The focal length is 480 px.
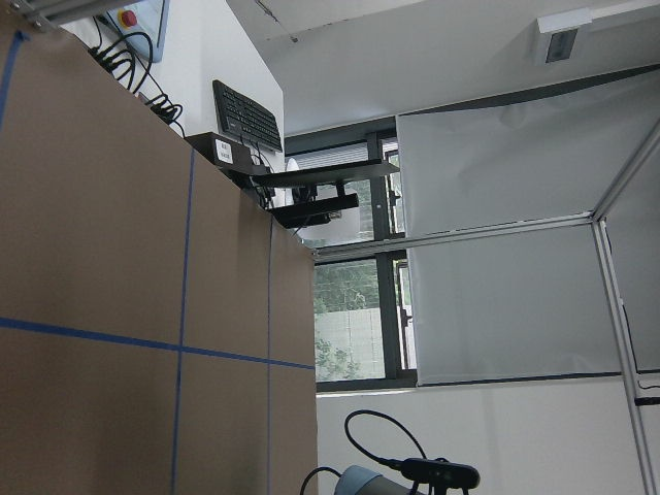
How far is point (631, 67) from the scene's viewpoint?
2.886 meters

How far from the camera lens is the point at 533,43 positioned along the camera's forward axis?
2.593 meters

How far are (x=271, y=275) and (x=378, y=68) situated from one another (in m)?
1.842

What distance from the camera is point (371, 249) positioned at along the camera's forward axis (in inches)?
63.08

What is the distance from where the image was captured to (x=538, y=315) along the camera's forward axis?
2.617 meters

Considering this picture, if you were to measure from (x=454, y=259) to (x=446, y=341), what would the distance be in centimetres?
48.1

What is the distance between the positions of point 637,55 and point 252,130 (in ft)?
8.350

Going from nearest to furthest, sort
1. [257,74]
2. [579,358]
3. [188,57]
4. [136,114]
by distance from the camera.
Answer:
[136,114], [188,57], [257,74], [579,358]

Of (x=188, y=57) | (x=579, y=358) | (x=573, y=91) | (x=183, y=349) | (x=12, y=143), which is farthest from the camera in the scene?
(x=573, y=91)

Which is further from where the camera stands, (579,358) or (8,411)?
(579,358)

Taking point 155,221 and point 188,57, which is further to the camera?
point 188,57

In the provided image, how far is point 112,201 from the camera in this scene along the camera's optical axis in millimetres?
695

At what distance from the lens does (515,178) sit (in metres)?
2.930

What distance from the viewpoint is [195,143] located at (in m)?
1.109

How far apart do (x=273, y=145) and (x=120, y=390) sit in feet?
3.604

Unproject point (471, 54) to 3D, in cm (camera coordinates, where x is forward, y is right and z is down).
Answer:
(263.7, 78.1, -107.8)

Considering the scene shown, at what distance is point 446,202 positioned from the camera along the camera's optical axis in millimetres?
3005

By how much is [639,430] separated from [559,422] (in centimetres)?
126.0

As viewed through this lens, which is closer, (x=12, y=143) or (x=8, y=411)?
(x=8, y=411)

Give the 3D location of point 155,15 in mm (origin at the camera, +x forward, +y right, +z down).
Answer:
(993, -364, -486)

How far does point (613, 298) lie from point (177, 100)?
4.131 feet

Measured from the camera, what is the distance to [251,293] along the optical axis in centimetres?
113.3

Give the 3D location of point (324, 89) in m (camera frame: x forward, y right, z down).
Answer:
(2.850, -0.034, -0.955)
